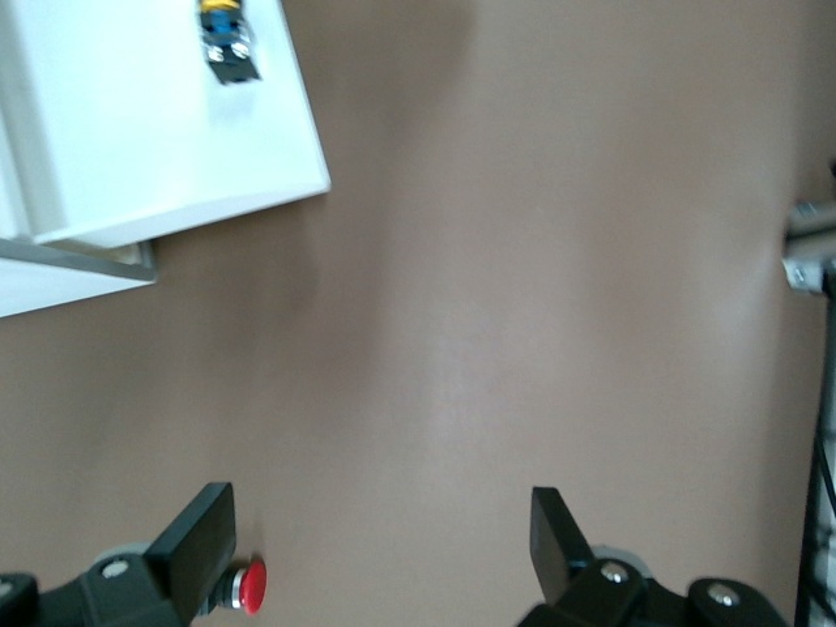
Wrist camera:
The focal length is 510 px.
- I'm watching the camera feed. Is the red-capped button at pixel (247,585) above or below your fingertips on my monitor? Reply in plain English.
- The red-capped button at pixel (247,585) appears below the fingertips in the photo.
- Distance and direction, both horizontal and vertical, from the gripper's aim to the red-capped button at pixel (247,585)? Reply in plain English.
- To line the gripper up with the red-capped button at pixel (247,585), it should move 12.8 centimetres to the left and 18.7 centimetres down.
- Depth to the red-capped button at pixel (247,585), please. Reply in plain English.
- Looking through the camera, the red-capped button at pixel (247,585) is about 40.7 centimetres away.
